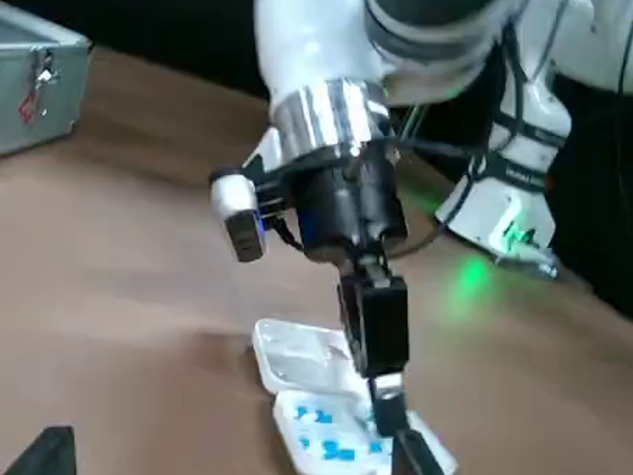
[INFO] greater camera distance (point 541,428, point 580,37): point 580,37
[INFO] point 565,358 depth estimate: 25.5 inches
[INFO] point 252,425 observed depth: 13.7 inches
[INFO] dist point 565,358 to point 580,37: 17.5 inches
